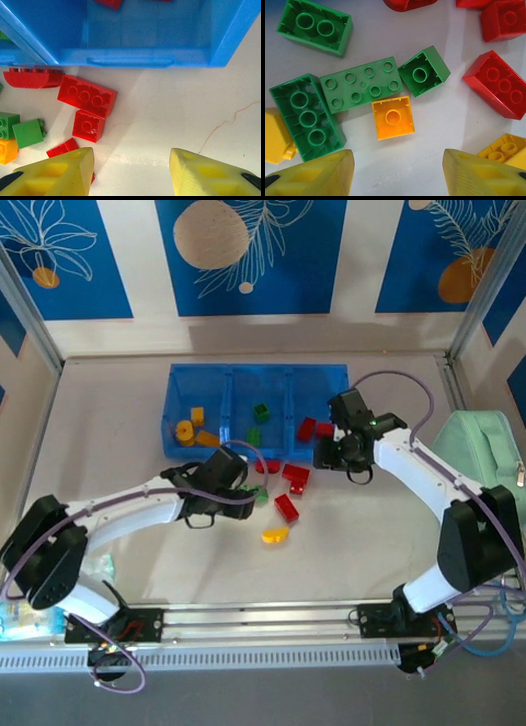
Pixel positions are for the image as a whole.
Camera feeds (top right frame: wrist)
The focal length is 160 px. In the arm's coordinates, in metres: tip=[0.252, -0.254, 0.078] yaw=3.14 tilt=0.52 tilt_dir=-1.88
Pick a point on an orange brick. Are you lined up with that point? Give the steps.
Orange brick: pixel (392, 117)
Going straight down, the gripper lands at: (387, 137)
Error right in the picture ≈ 0.002 m
Error up in the picture ≈ 0.020 m
Picture right, in the arm's axes = (cos(yaw), sin(yaw)) = (cos(3.14), sin(3.14)) = (-1.000, 0.002)
Picture up, in the arm's axes = (-sin(yaw), cos(yaw)) = (-0.002, -1.000)
Move = error right · picture right + error up · picture up = 0.002 · (-1.000, 0.002) + 0.020 · (-0.002, -1.000) = (-0.002, -0.020) m
Goal = tip + move = (0.252, -0.254) + (-0.002, -0.020) = (0.250, -0.274) m
Distance to move = √((-0.002)² + (-0.020)²) = 0.02010 m
Lined up (within 0.02 m)? 0.02010 ≥ 0.02, so no
